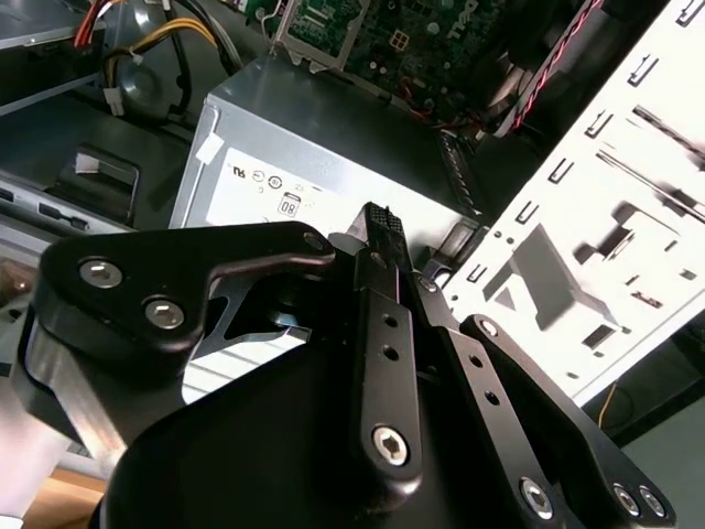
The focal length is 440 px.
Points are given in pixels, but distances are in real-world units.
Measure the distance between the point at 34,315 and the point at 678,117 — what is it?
0.414 m

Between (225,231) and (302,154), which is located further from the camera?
(302,154)

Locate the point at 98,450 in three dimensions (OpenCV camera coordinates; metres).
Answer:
(-0.039, 0.029, 0.067)

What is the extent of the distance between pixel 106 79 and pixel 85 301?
1.029 feet

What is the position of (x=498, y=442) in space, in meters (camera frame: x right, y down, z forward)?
(0.024, 0.030, 0.072)

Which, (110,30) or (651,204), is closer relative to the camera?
(110,30)

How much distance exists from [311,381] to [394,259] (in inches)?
2.51

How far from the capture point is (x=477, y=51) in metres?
0.295

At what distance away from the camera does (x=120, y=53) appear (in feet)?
0.931

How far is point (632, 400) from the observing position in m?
1.705

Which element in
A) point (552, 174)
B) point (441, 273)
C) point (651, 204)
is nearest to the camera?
point (552, 174)

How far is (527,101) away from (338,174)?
0.280 ft

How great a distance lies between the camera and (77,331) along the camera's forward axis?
0.068m

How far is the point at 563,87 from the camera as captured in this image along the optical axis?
17.7 cm

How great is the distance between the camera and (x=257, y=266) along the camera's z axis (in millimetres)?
97

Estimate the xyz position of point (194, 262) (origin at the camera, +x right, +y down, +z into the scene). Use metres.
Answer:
(-0.031, 0.000, 0.086)

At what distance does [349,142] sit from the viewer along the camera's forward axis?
218 mm

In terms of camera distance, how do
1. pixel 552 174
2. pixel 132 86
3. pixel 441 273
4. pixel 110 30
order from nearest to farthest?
pixel 552 174, pixel 441 273, pixel 110 30, pixel 132 86

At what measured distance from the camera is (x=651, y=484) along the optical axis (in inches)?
3.36

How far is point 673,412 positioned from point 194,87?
2.074m

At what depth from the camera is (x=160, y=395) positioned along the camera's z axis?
71mm

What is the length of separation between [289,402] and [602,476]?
0.060 meters

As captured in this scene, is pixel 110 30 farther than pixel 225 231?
Yes
